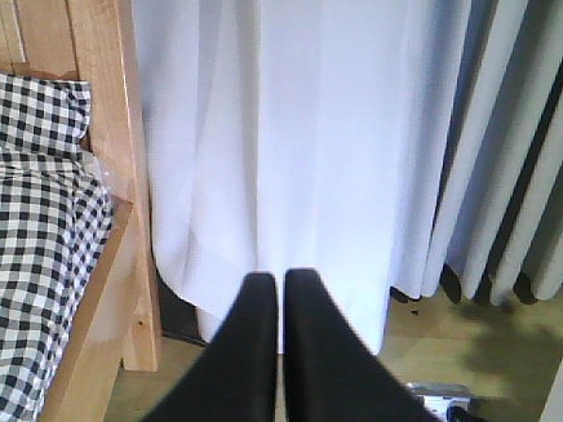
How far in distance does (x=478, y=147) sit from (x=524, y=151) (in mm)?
84

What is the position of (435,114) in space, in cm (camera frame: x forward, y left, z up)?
(107.0, -26.0, 16.3)

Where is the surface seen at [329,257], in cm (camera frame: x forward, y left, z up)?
(108.5, -8.2, -7.8)

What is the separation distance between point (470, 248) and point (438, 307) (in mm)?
165

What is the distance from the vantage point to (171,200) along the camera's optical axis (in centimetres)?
102.0

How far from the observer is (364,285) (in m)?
1.117

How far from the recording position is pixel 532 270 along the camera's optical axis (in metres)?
1.365

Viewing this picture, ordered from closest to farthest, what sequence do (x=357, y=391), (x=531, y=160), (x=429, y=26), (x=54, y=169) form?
1. (x=357, y=391)
2. (x=54, y=169)
3. (x=429, y=26)
4. (x=531, y=160)

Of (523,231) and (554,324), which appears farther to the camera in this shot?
(554,324)

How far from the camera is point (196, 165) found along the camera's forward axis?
100.1cm

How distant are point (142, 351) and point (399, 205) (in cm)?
52.8

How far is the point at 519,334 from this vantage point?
4.400 feet

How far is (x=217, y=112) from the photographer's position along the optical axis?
0.961 m

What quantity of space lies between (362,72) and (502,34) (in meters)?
0.250

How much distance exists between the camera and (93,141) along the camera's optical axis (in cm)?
89.0

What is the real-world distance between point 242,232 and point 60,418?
1.387 ft

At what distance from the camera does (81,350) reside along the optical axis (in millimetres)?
745

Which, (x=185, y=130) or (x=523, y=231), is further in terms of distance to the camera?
(x=523, y=231)

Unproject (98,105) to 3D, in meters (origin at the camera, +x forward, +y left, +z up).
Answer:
(0.856, 0.247, 0.143)

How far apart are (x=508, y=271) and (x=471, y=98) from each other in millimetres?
413

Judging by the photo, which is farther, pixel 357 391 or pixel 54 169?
pixel 54 169

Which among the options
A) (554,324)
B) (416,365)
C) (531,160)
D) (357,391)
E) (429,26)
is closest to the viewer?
(357,391)

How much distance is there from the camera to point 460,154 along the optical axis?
1121mm
